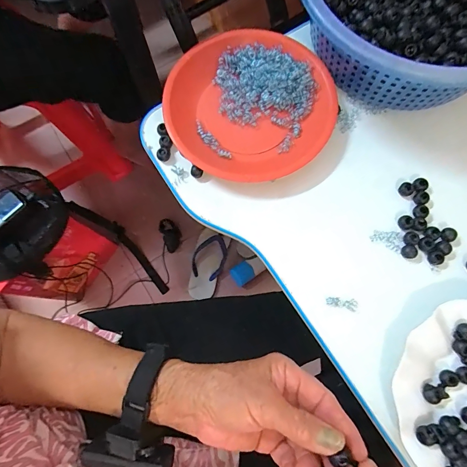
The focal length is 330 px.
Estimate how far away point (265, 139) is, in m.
0.381
